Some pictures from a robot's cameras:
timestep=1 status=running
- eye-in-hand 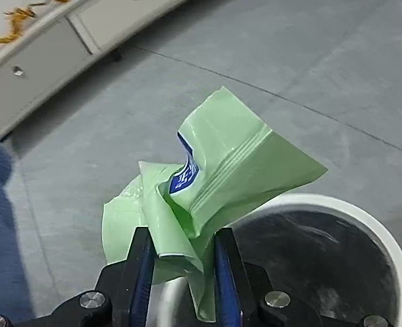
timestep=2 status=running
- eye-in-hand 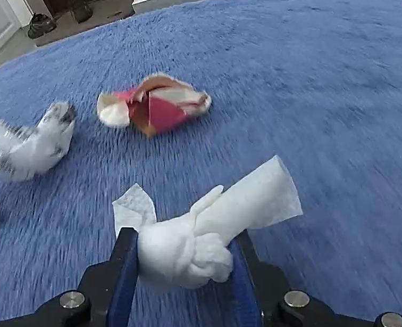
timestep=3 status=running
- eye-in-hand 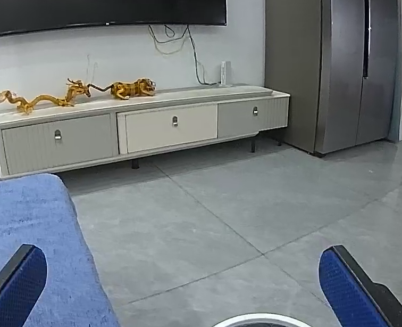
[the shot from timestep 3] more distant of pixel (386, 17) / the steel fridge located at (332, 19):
pixel (386, 17)
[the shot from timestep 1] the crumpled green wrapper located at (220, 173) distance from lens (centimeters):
9.2
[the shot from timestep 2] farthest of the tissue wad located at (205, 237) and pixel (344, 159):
pixel (344, 159)
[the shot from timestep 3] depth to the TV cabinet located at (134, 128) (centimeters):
169.9
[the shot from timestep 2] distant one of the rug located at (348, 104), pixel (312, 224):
rug located at (348, 104)
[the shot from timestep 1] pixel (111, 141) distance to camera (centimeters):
111.0
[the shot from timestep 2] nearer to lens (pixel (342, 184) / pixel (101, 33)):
pixel (342, 184)
